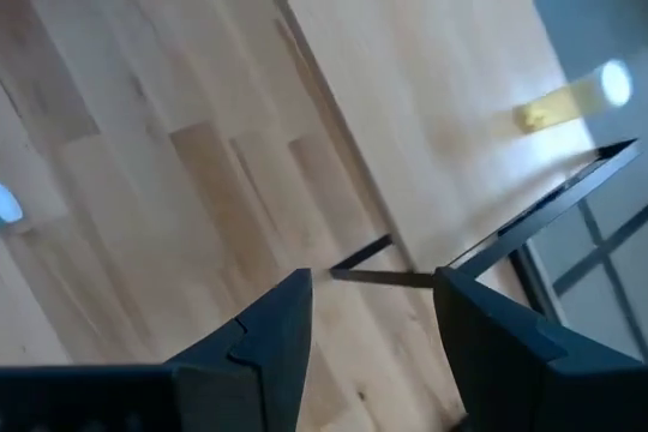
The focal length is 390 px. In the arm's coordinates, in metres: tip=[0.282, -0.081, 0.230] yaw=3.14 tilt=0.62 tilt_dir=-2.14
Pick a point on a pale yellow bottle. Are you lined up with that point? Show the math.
Pale yellow bottle: at (600, 91)
Spot straight below the gripper: (252, 279)
Error right in the picture ≈ 0.166 m
Error up in the picture ≈ 0.108 m
Picture right, in the arm's axes = (cos(yaw), sin(yaw)) = (cos(3.14), sin(3.14)) = (-1.000, 0.002)
Picture up, in the arm's axes = (-sin(yaw), cos(yaw)) = (-0.002, -1.000)
Move = error right × picture right + error up × picture up = 0.166 × (-1.000, 0.002) + 0.108 × (-0.002, -1.000) = (-0.166, -0.108) m
Goal = tip + move = (0.282, -0.081) + (-0.166, -0.108) = (0.116, -0.189) m
Distance to move = √((-0.166)² + (-0.108)²) = 0.198 m
Lined up (within 0.02 m)? 0.198 ≥ 0.02, so no
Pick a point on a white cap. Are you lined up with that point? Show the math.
White cap: at (3, 199)
Spot straight below the gripper: (252, 279)
Error right in the picture ≈ -0.175 m
Error up in the picture ≈ 0.054 m
Picture right, in the arm's axes = (cos(yaw), sin(yaw)) = (cos(3.14), sin(3.14)) = (-1.000, 0.002)
Picture up, in the arm's axes = (-sin(yaw), cos(yaw)) = (-0.002, -1.000)
Move = error right × picture right + error up × picture up = -0.175 × (-1.000, 0.002) + 0.054 × (-0.002, -1.000) = (0.175, -0.054) m
Goal = tip + move = (0.282, -0.081) + (0.175, -0.054) = (0.457, -0.135) m
Distance to move = √(0.175² + (-0.054)²) = 0.183 m
Lined up (within 0.02 m)? 0.183 ≥ 0.02, so no
